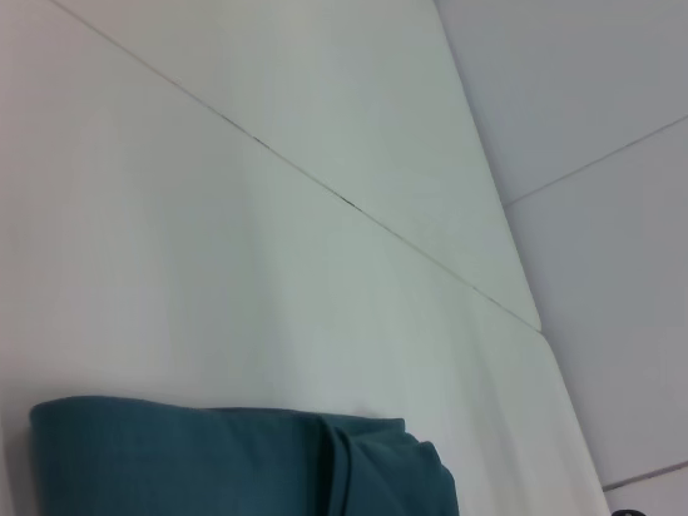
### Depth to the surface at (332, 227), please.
53.1 cm

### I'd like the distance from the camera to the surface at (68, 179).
32.0 cm

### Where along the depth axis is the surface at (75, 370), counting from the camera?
28.1 cm

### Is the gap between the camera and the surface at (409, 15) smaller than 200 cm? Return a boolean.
true

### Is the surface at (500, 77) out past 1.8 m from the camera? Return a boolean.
false

